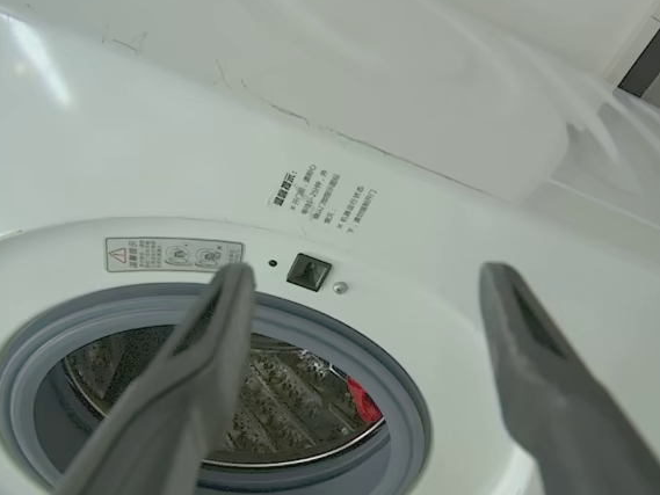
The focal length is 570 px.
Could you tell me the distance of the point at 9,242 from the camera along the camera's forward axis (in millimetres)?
340

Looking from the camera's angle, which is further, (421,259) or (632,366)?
(632,366)

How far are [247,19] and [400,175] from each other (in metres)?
0.148

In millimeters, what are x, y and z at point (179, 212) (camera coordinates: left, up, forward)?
(79, 19, 305)

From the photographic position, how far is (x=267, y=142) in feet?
0.915

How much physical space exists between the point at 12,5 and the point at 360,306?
24.1cm

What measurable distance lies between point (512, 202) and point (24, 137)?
0.247 metres

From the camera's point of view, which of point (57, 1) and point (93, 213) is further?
point (93, 213)

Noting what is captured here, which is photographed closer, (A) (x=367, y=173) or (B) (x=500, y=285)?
(B) (x=500, y=285)

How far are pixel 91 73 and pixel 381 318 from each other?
217mm

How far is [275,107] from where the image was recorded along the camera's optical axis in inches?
10.78

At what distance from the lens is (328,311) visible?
0.372 meters

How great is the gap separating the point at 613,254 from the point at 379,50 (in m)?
0.219

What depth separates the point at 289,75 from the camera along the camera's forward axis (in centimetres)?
31.0

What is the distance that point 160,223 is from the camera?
1.091 ft

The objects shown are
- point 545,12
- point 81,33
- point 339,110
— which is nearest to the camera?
point 81,33

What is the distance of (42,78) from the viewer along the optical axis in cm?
26.5

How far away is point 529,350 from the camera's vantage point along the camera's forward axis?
8.8 centimetres

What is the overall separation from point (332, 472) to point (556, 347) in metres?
0.550

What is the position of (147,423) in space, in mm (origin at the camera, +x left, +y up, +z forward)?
(24, -23, 77)

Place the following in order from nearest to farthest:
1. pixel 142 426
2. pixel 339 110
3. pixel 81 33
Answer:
pixel 142 426 < pixel 81 33 < pixel 339 110

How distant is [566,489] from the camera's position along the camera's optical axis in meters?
0.073

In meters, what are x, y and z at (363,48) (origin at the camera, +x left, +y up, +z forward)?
(-0.024, 0.143, 0.407)
